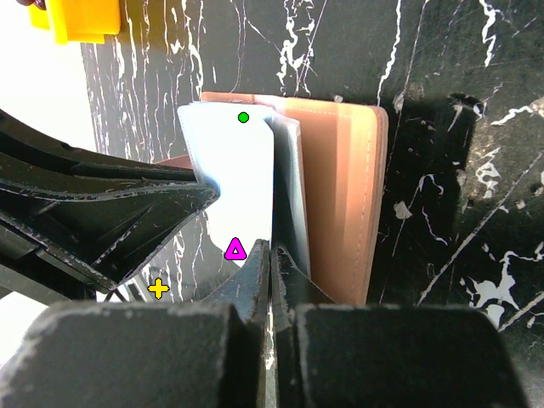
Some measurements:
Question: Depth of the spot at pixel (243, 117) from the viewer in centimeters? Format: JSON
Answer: {"result_cm": 15.6}

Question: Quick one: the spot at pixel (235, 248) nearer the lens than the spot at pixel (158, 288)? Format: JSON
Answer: {"result": true}

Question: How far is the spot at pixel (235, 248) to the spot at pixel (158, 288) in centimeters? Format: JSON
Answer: {"result_cm": 25.8}

